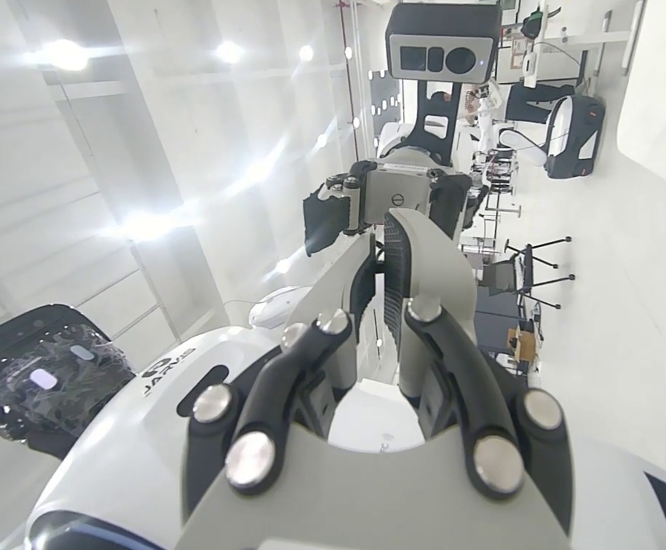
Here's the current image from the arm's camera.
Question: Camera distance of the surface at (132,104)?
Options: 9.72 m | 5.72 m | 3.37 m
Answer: 3.37 m

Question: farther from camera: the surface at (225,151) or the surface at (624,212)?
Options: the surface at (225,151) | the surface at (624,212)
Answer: the surface at (225,151)

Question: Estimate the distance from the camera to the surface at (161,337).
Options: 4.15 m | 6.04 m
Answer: 4.15 m

